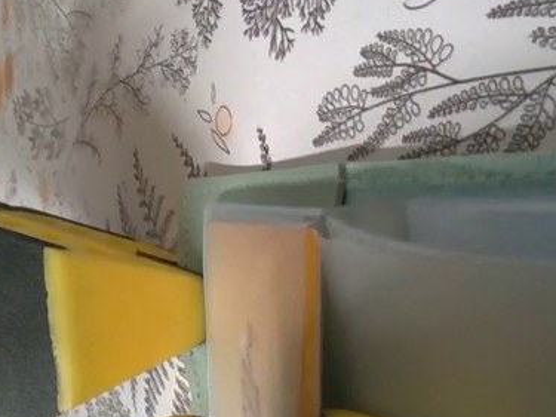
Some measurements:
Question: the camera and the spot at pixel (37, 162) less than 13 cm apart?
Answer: No

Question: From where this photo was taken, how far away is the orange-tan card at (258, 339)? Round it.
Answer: 11 cm

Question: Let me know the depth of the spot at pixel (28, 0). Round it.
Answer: 29 cm

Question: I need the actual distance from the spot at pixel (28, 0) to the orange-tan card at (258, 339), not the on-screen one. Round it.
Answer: 26 cm

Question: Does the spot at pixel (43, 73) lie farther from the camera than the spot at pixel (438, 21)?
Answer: Yes

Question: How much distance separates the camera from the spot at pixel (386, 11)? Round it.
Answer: 10 cm

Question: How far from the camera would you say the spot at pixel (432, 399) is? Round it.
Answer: 8 cm

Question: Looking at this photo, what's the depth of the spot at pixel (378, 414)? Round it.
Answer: 9 cm

